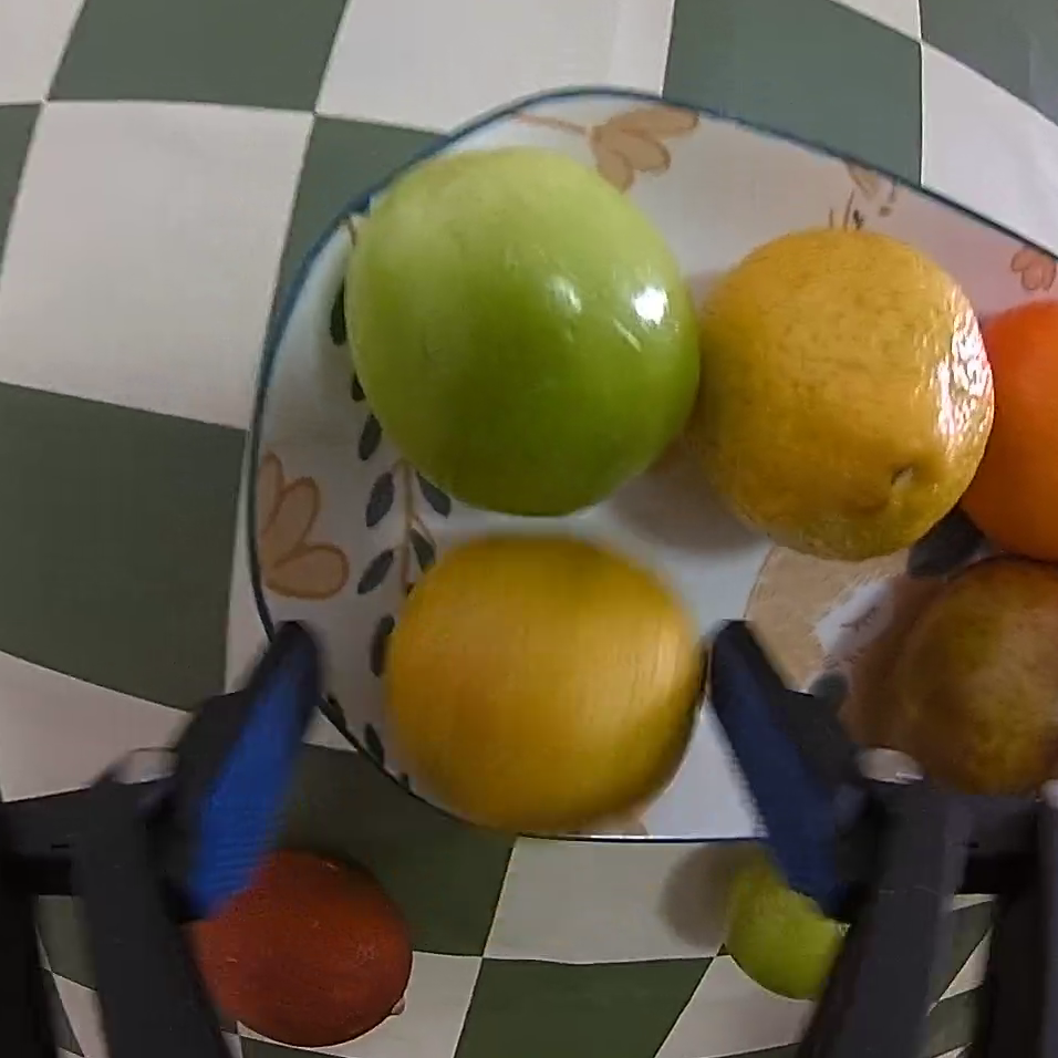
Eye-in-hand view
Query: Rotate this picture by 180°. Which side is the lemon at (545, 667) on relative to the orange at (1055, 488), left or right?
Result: Right.
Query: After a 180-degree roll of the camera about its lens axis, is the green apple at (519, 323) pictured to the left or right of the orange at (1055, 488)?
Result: Right.
